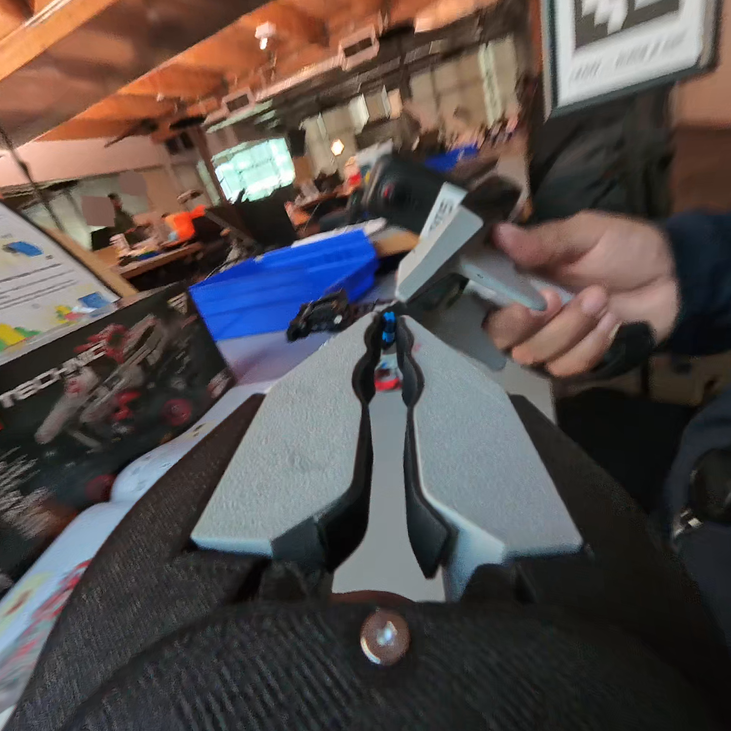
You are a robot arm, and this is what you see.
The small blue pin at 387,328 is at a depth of 5.2 in.
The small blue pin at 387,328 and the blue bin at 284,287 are 20.2 in apart.
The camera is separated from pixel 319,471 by 3.0 in.
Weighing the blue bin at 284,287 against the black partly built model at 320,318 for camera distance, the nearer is the black partly built model.
